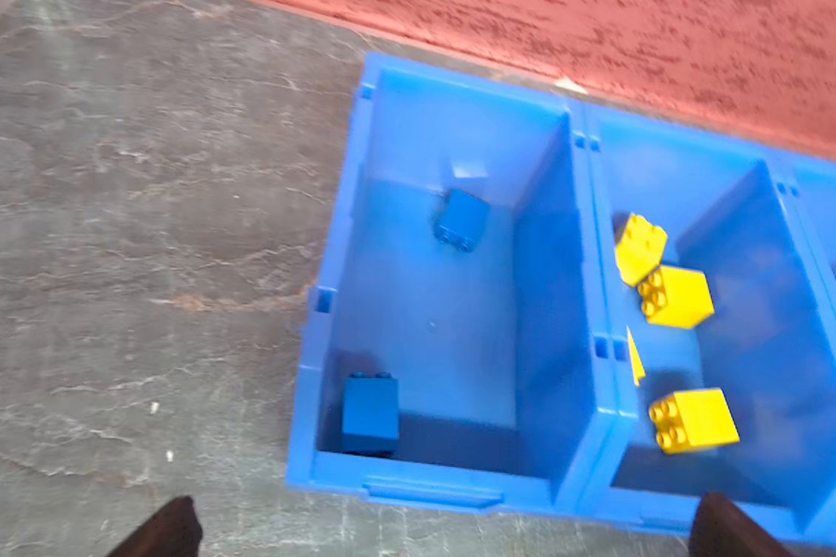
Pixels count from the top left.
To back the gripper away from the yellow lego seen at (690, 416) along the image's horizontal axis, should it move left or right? left
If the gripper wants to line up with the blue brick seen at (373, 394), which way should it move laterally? left
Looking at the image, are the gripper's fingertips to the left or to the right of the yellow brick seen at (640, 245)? left
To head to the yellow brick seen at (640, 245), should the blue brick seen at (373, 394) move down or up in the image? up
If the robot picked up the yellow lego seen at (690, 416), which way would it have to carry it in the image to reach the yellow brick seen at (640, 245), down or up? up
